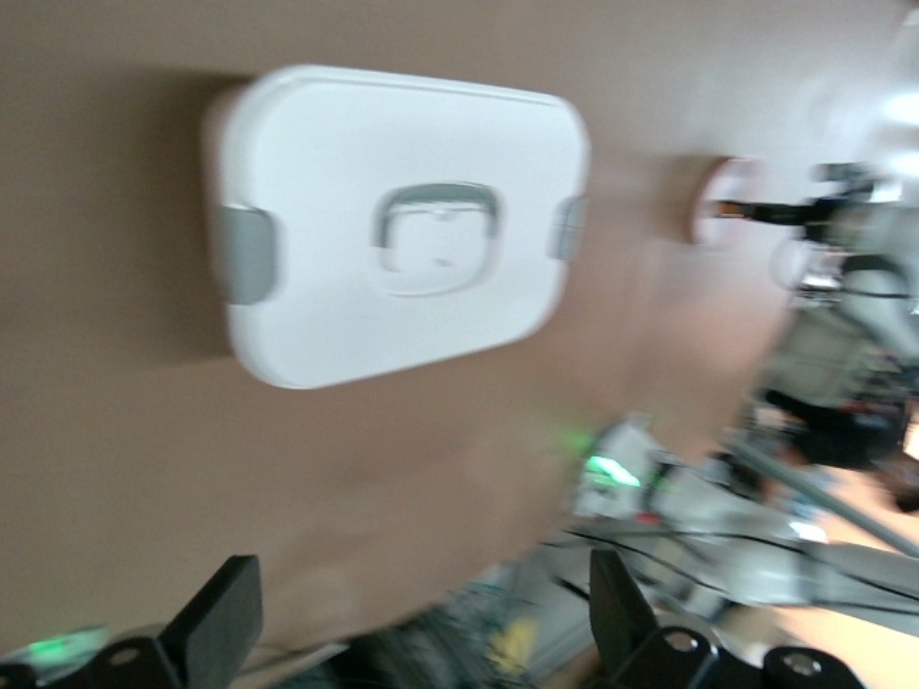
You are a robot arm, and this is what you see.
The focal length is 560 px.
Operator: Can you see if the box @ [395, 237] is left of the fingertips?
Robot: Yes.
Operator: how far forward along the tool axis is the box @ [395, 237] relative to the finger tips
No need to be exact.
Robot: About 28 cm.
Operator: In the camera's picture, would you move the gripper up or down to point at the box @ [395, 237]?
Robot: Up.
